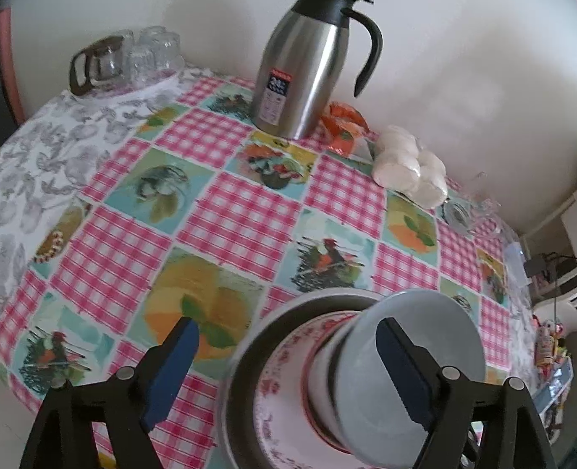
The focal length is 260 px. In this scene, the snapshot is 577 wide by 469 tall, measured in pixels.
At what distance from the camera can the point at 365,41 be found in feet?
1.328

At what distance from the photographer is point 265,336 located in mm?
199

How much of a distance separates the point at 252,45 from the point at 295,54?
24.8cm

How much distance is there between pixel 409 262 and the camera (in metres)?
0.360

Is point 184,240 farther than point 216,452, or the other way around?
point 184,240

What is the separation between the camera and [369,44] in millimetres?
407

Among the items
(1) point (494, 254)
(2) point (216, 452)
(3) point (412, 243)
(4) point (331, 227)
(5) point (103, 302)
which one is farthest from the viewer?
(1) point (494, 254)

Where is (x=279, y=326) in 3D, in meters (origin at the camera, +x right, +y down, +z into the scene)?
(-0.008, 0.078, 0.207)

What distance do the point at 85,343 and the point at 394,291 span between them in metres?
0.387

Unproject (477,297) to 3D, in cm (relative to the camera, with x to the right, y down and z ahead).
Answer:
(34.7, 10.9, 36.9)

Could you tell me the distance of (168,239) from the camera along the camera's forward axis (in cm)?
27.6

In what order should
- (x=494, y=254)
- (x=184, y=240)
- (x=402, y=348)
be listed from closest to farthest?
1. (x=402, y=348)
2. (x=184, y=240)
3. (x=494, y=254)

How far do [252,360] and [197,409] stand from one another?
0.289 ft

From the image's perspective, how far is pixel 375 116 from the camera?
0.535 metres

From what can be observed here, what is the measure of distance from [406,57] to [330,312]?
20.45 inches

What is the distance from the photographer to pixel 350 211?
0.373m

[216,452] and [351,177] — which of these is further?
[351,177]

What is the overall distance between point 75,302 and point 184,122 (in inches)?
12.65

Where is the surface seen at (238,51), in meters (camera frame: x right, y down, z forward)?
(-0.112, -0.426, 0.477)

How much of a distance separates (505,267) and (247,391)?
24.45 inches

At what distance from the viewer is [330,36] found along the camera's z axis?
0.926 ft

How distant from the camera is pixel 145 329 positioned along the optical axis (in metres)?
0.219
